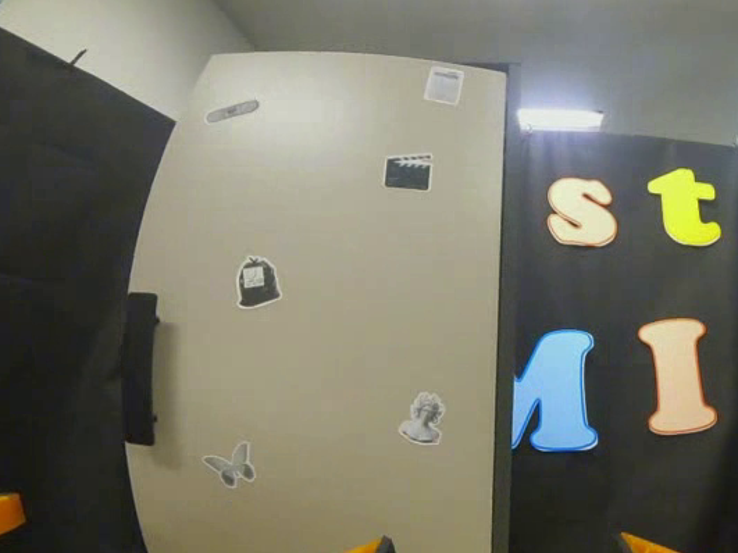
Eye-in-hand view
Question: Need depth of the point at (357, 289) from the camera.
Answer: ~36.6cm

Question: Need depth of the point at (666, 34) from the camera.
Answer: ~141.4cm

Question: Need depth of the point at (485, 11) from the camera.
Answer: ~167.5cm

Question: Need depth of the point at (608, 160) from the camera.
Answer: ~107.3cm

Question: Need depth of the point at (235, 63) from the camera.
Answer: ~42.0cm

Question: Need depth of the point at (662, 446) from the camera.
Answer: ~70.5cm

